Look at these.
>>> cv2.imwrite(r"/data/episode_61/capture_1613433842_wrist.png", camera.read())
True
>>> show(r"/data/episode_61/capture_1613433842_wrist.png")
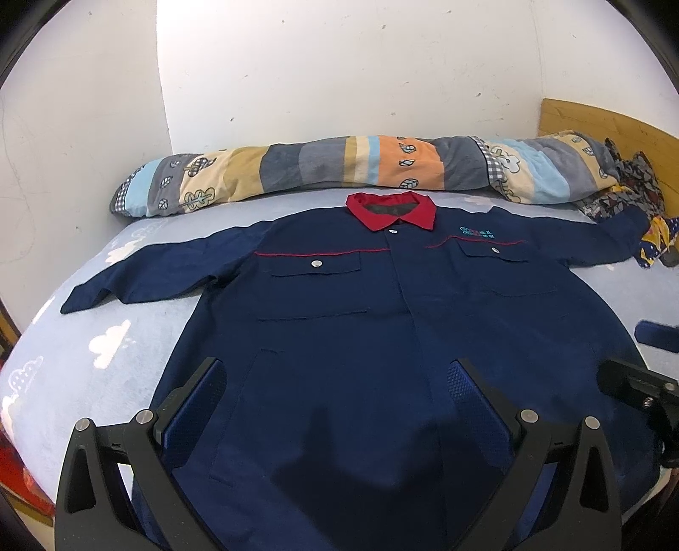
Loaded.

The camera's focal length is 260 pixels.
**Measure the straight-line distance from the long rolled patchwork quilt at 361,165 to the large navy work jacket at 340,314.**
0.475 meters

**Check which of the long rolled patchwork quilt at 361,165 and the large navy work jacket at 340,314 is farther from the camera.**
The long rolled patchwork quilt

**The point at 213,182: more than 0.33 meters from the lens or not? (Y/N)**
Y

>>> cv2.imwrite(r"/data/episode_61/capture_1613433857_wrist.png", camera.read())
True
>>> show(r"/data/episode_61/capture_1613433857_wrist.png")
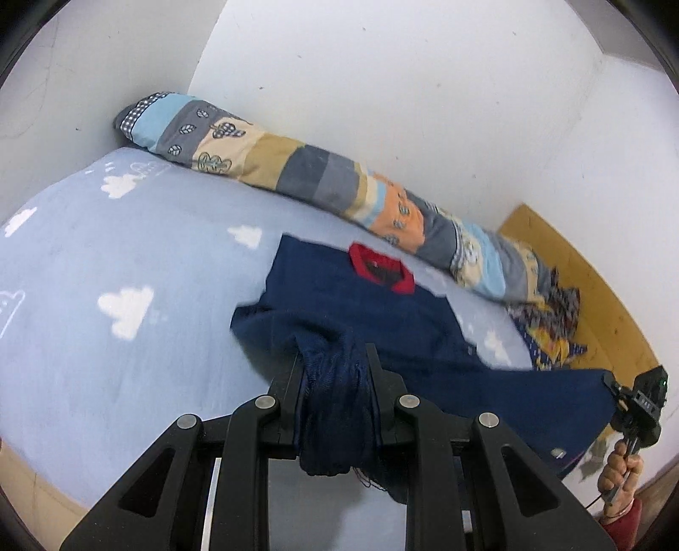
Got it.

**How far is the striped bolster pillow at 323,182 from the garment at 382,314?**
0.431 meters

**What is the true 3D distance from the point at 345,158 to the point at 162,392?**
1.091 meters

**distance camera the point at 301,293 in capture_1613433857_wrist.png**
0.444 meters

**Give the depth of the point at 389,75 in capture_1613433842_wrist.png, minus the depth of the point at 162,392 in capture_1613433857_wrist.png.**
0.607 meters

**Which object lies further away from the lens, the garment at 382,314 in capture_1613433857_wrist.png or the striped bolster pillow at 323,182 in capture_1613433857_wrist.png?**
The striped bolster pillow

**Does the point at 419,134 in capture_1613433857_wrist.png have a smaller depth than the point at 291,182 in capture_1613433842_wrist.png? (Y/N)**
N

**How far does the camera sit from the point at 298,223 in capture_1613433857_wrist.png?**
0.667 meters

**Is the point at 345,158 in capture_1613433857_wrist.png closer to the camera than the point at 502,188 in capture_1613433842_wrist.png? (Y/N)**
N

